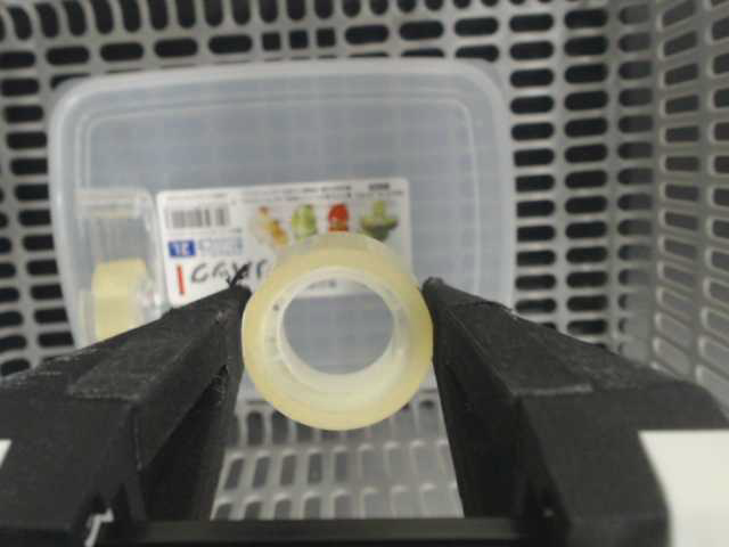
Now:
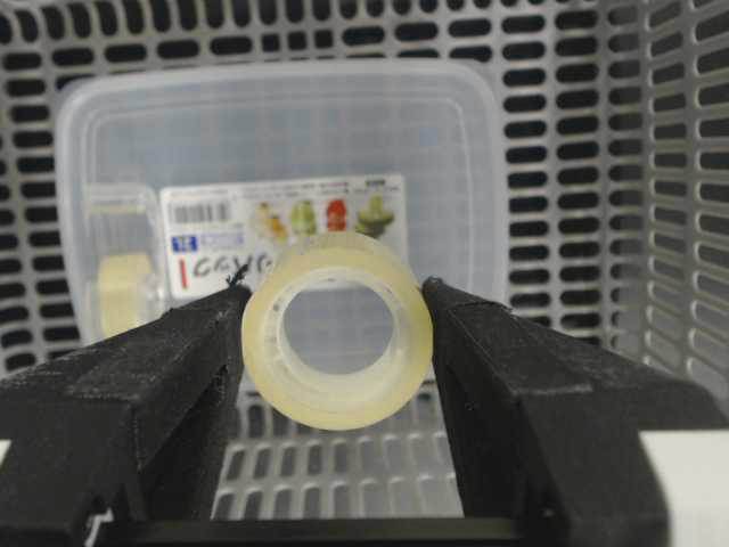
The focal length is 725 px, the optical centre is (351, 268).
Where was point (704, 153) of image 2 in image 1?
[718, 156]
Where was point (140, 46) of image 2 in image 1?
[137, 44]
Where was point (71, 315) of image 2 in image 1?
[65, 320]
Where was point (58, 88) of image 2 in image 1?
[52, 87]
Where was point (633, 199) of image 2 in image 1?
[643, 204]
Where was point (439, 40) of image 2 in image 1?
[444, 39]
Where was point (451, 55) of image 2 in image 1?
[457, 54]
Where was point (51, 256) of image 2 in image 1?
[45, 261]
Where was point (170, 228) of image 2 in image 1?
[167, 233]
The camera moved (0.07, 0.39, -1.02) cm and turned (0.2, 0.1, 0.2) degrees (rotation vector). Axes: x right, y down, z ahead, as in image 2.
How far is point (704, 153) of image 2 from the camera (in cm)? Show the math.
In image 1: (718, 156)
Lens distortion: small
Corrected for the turn = (718, 156) rotated by (-0.2, -0.1, -0.2) degrees = (716, 157)
Disparity in x = 716 - 704 = 12 px
Pixels from centre = 716 - 351 = 365 px
Depth = (focal length · move right - pixels from centre · move ahead) / disparity = (725 · 0.07 - 365 · (-1.02)) / 12 = (50.75 - (-372.3)) / 12 = 423.05 / 12 = 35.3 cm
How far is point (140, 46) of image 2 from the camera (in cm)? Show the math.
In image 1: (137, 44)
Lens distortion: small
Corrected for the turn = (137, 44) rotated by (-0.2, -0.1, -0.2) degrees = (135, 47)
Disparity in x = 135 - 140 = -5 px, too small to triangulate
Depth ≈ 40.1 cm
